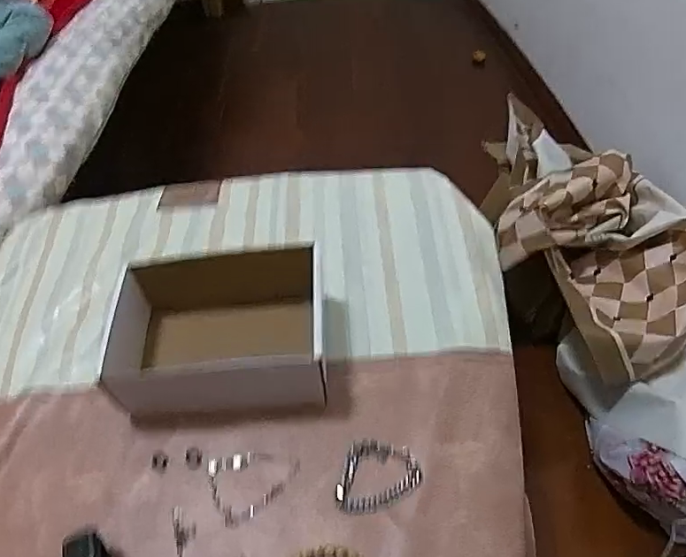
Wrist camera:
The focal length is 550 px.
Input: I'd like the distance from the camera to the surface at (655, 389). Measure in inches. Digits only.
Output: 29
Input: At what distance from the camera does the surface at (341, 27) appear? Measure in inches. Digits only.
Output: 81
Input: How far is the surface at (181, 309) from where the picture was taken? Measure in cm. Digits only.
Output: 53
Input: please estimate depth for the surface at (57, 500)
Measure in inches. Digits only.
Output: 16
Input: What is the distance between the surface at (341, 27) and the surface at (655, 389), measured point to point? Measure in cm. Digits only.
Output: 184
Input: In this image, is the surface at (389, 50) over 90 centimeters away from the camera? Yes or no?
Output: Yes.
